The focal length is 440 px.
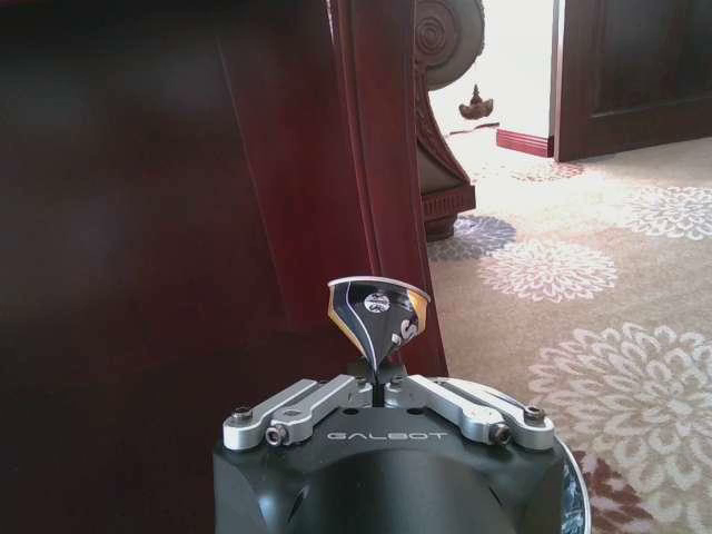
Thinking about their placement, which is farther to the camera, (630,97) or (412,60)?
(630,97)

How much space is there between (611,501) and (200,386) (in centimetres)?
64.2

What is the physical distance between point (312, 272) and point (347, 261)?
0.238 feet

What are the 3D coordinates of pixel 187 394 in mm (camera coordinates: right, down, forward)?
(-289, 217, 757)

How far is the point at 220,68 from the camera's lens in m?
0.685

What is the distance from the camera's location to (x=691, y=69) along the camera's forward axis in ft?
5.675

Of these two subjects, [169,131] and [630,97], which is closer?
[169,131]

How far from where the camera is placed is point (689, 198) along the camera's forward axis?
1322 mm

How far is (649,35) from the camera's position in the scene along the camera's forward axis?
5.462 ft

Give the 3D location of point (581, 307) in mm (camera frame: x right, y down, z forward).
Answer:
(480, 79, 910)

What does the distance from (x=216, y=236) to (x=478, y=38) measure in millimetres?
845

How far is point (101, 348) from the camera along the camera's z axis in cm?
77.8

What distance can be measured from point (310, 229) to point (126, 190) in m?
0.318

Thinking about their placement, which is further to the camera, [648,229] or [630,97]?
[630,97]

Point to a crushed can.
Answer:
(378, 317)

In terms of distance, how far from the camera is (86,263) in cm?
72.8

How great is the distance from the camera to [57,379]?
29.39 inches

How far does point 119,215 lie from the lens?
71.8 cm
